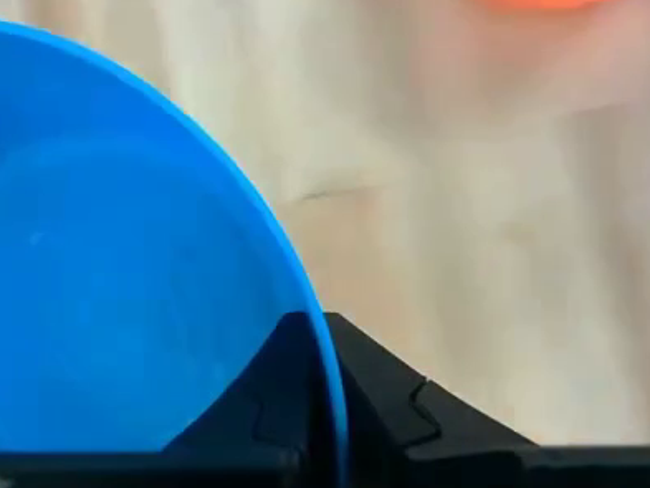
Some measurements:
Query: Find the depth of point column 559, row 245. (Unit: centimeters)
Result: 24.1 centimeters
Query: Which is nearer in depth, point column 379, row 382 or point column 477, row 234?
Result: Point column 379, row 382
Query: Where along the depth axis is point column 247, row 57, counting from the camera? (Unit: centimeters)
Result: 26.4 centimeters
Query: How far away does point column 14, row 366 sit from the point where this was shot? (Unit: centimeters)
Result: 13.6 centimeters
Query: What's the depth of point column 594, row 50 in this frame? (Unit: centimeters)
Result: 24.6 centimeters
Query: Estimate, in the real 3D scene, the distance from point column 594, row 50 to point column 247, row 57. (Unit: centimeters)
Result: 15.7 centimeters
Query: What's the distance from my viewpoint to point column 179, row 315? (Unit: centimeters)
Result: 13.0 centimeters
